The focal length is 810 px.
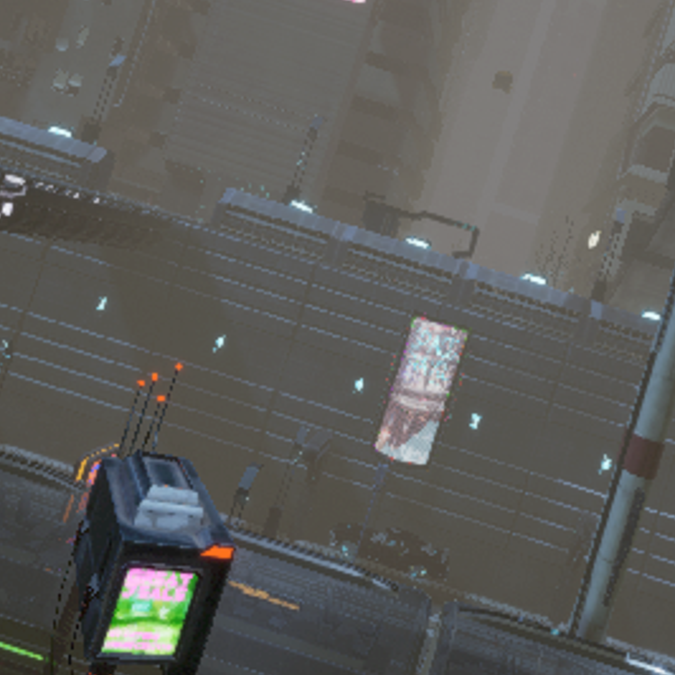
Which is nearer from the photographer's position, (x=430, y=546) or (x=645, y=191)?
(x=430, y=546)

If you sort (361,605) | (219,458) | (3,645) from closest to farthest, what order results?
(3,645)
(361,605)
(219,458)

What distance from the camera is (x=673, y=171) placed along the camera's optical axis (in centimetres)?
3279

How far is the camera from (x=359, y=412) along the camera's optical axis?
37594 millimetres

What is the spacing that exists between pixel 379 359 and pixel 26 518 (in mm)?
17385

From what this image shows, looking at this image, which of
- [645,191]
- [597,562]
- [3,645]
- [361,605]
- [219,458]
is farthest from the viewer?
[645,191]

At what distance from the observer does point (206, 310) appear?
38.3 m

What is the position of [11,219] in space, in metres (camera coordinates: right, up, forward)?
(-9.93, 3.88, 27.31)

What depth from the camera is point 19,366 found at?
40.0 m

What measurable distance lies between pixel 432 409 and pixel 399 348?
3.14 meters

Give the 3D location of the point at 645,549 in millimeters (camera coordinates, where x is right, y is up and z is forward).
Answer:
(13978, -9402, 35658)

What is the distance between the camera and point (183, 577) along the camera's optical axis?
29.4 ft

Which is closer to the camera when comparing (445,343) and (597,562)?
(597,562)

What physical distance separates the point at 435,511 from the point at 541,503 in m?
4.77

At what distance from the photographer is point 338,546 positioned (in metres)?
36.0

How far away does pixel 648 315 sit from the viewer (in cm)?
3680

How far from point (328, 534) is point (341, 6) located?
30.2 m

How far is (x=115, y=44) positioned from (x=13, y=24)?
25.0ft

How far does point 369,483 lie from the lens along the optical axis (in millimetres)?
37460

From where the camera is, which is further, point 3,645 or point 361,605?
point 361,605

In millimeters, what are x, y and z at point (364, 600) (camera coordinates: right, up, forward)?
(1373, -10112, 33262)

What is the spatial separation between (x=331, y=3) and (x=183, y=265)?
20072mm

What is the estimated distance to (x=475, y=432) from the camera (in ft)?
120
